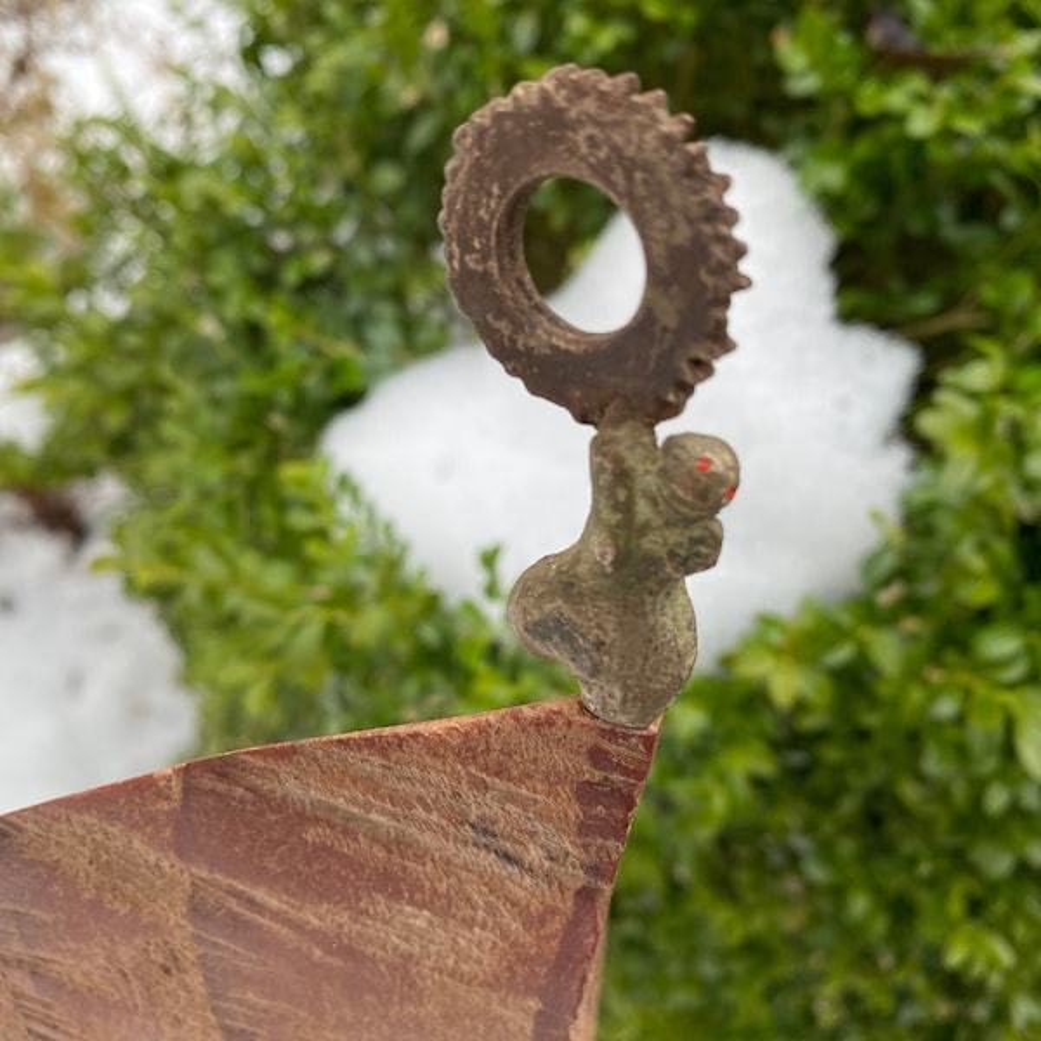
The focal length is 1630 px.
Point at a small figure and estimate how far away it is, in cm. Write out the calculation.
Location: (608, 373)
Opposite edges: (571, 66), (644, 722)
Size in pixels = √((644 − 571)² + (722 − 66)²) = 660 px
Physical size ≈ 5.9 cm
Depth = focal length × physical size / size in pixels = 1630 × 5.9 / 660 = 14.6 cm
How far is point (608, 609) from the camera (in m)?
0.158
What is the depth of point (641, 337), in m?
0.143
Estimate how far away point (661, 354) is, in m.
0.143
